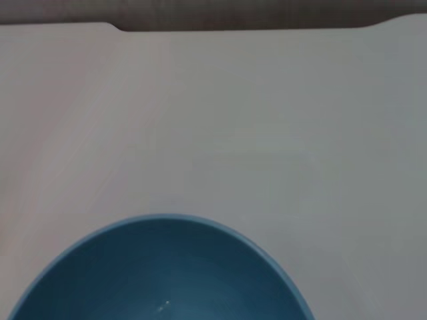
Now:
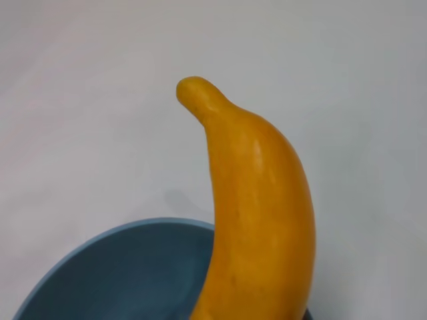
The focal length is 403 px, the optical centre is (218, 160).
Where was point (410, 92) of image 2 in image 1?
[268, 116]
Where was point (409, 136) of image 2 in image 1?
[266, 150]
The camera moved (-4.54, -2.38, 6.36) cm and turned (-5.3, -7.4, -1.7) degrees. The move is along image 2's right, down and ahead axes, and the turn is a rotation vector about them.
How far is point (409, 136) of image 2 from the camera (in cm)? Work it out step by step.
Match in image 1: (266, 150)
Lens distortion: small
Without the rotation = (266, 150) rotated by (5.3, 7.4, 1.7) degrees = (321, 114)
Disparity in x = 321 - 409 = -88 px
Pixels from centre = 321 - 218 = 103 px
Depth = (focal length × move right - pixels from centre × move ahead) / disparity = (403 × (-4.54) - 103 × 6.36) / (-88) = (-1829.62 - 655.08) / (-88) = -2484.7 / (-88) = 28.2 cm
